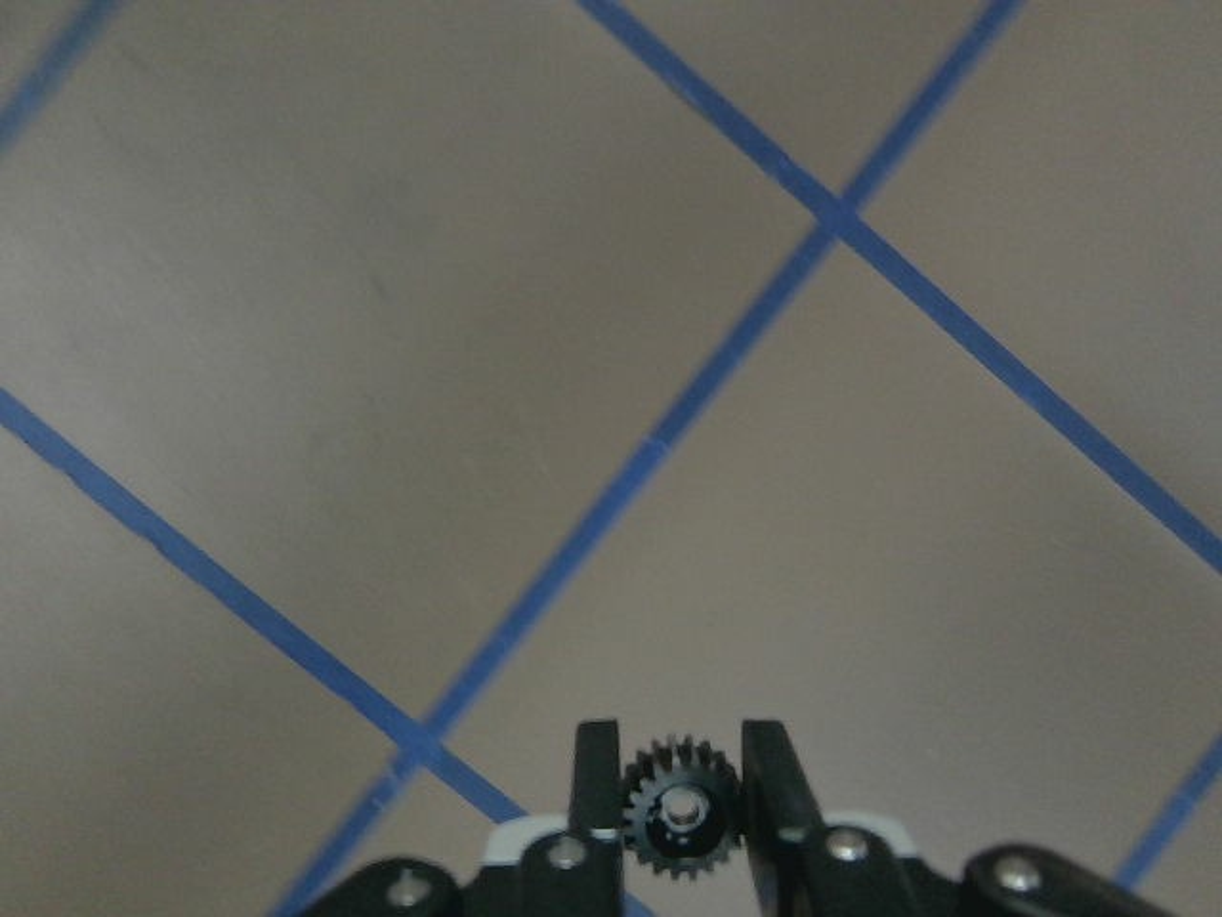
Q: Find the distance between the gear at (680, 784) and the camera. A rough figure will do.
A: Roughly 5 in
